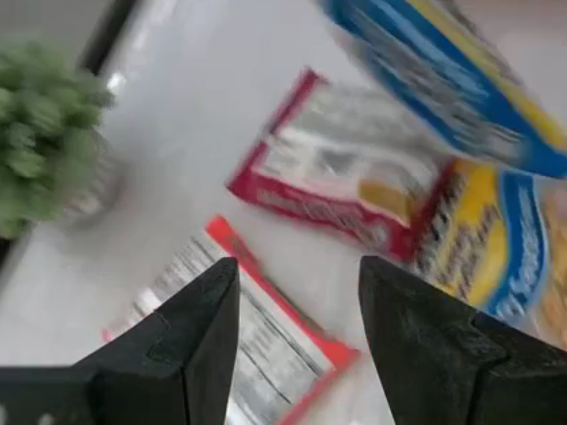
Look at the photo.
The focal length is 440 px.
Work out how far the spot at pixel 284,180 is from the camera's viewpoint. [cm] 29.8 cm
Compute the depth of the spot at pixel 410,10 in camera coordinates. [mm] 157 mm
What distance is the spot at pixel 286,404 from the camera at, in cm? 23.6 cm
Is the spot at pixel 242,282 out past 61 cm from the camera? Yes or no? No
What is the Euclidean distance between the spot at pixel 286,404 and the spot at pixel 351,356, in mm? 44 mm
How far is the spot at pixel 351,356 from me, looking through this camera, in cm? 24.5 cm
